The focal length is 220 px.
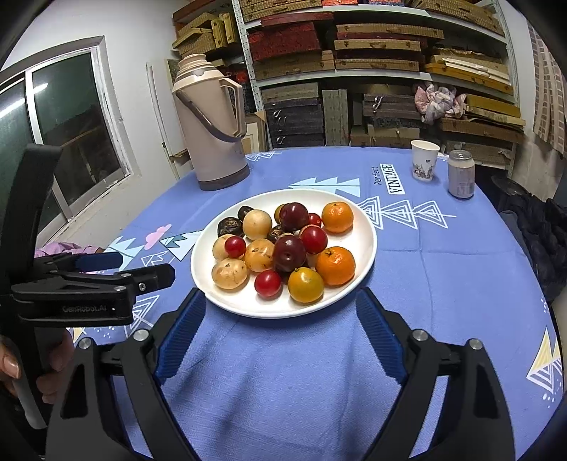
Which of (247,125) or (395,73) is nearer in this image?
(395,73)

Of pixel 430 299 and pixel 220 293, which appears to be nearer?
pixel 430 299

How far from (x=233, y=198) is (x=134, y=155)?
3.983ft

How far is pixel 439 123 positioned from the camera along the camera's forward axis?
0.904 m

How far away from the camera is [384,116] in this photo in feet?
3.623

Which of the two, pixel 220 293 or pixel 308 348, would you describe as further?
pixel 220 293

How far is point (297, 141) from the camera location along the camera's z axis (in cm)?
143.7

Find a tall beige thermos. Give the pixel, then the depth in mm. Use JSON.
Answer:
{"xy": [214, 124], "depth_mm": 473}

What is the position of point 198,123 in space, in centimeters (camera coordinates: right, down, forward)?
(-20.1, -27.0, 46.1)

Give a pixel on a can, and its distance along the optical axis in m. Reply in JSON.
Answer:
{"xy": [461, 174], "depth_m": 0.308}

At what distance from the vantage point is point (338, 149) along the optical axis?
64.6 cm

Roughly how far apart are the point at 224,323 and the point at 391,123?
140.5cm

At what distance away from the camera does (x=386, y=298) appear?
8.77 inches

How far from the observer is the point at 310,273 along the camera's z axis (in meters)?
0.223

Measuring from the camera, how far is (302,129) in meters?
1.371

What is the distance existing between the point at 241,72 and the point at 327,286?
184.0 cm

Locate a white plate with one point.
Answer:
(245, 305)

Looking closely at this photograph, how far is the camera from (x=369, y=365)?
167 mm

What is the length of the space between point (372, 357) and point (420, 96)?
56.27 inches

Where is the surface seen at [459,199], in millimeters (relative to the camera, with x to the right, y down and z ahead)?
(376, -70, 337)

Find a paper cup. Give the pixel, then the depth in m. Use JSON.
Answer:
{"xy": [424, 160], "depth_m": 0.385}
